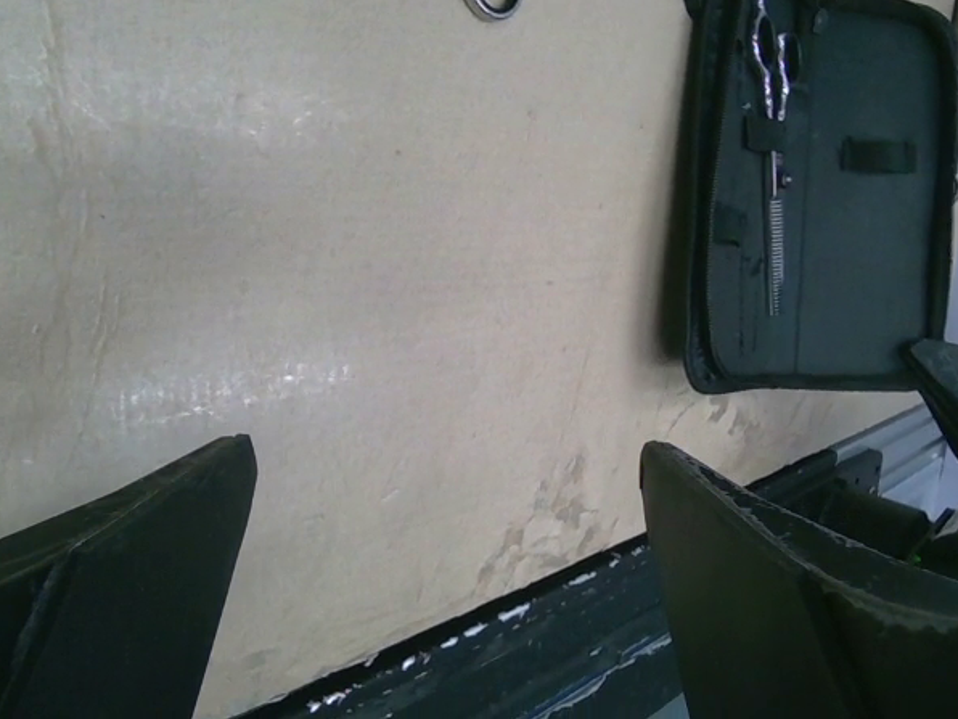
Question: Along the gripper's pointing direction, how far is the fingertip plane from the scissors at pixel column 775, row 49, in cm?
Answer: Approx. 25.5 centimeters.

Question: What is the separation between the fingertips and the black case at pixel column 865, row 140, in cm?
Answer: Approx. 34.2 centimeters.

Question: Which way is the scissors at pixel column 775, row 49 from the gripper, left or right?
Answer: Right.

